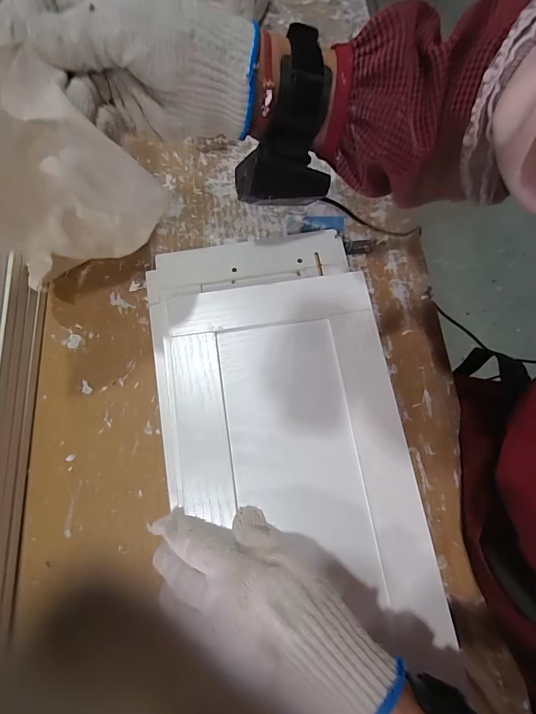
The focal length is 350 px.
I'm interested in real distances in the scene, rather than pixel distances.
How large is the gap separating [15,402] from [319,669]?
1.109 feet

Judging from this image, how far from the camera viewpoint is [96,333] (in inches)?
14.45

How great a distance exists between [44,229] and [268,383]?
21.8 centimetres

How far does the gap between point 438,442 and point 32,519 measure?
15.40 inches

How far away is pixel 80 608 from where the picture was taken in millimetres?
280

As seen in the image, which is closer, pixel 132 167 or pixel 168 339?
pixel 132 167

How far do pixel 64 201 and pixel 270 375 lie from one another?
0.21 metres

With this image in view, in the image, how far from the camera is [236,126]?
252 mm

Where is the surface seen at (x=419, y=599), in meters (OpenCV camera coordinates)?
(0.105, 0.174, 0.237)

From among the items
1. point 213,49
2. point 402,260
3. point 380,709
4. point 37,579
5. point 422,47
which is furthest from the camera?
point 402,260

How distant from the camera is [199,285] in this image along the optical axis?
335mm

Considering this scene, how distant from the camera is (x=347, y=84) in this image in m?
0.25

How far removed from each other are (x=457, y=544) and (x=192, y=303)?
318 mm

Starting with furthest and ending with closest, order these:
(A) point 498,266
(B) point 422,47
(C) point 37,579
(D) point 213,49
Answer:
(A) point 498,266 → (C) point 37,579 → (B) point 422,47 → (D) point 213,49

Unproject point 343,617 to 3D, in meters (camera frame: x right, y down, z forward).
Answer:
(0.039, 0.141, 0.175)

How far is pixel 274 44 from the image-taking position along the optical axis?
233 mm

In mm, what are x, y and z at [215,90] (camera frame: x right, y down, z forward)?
(-33, -156, 228)

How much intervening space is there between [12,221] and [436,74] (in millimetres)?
299

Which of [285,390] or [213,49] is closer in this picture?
[213,49]

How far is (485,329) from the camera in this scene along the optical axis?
124.5 centimetres

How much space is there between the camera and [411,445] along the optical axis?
0.34 metres

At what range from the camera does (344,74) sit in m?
0.25

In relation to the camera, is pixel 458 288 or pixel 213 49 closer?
pixel 213 49
